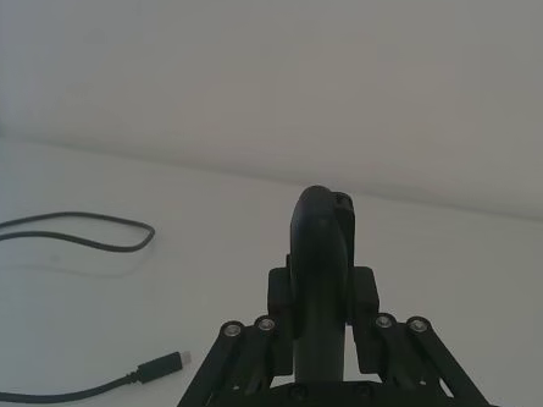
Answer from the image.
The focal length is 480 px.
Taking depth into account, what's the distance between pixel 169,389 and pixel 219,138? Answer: 424 millimetres
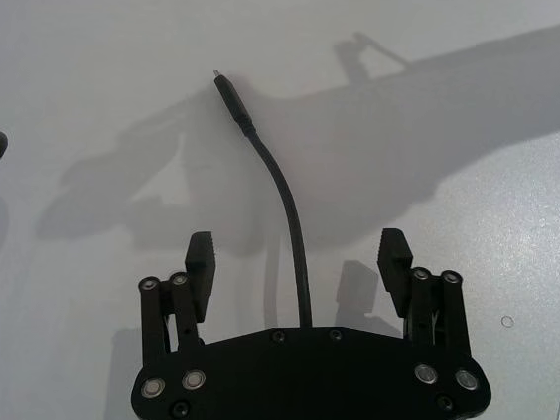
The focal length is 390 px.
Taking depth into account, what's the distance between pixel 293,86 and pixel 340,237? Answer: 107 millimetres
